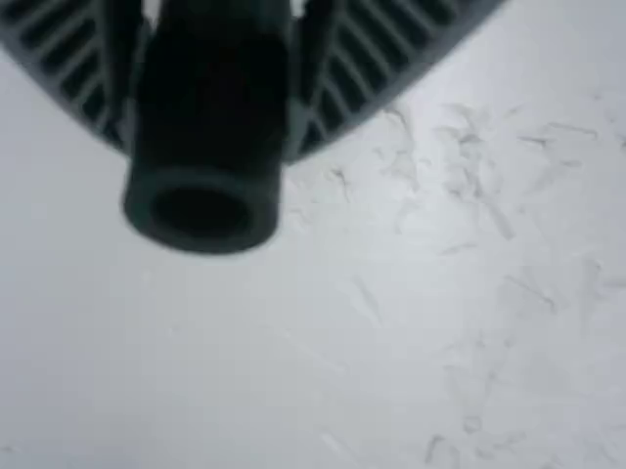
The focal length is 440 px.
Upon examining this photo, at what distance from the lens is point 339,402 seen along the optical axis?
0.731 ft

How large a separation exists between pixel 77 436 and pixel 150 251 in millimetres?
113

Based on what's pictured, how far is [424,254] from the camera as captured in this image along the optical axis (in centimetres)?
20.8

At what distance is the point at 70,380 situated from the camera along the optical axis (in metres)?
0.233

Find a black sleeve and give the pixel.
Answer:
(201, 194)

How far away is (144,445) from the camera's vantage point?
23.6 cm

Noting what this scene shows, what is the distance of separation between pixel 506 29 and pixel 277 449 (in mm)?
224

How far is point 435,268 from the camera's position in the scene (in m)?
0.209

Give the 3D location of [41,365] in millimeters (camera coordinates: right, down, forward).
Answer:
(-139, 72, 232)

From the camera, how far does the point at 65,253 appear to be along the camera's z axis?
0.716 feet

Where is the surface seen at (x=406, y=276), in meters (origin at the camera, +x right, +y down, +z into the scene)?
(0.047, 0.023, 0.210)

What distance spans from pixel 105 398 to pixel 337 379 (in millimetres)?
122

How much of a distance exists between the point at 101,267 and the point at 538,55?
220mm

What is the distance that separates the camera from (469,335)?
21.4 centimetres

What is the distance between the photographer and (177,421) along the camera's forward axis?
232 mm
